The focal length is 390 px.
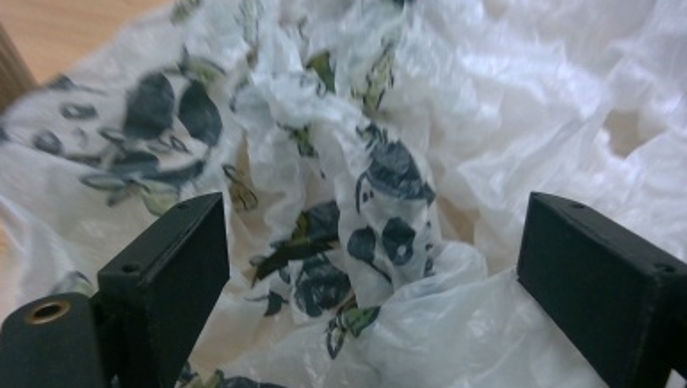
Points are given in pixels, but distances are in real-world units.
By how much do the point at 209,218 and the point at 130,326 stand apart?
0.092ft

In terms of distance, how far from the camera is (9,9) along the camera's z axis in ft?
0.895

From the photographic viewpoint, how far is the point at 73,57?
0.781 feet

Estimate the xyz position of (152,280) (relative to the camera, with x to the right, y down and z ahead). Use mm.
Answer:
(-30, 14, 61)

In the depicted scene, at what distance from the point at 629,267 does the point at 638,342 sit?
12mm

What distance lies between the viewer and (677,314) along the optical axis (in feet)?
0.205

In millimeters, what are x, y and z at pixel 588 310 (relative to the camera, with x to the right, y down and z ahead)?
(47, 22, 74)

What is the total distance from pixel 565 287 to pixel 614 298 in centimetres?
1.3

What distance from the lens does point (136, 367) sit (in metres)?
0.063

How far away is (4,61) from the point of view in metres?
0.172

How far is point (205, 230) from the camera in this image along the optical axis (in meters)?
0.082

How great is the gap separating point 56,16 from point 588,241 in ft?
1.129

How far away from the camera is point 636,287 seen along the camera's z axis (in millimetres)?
64

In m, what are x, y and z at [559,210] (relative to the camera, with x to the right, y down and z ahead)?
(0.046, 0.004, 0.083)

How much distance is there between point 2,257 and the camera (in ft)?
0.501

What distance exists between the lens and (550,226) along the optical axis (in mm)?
85
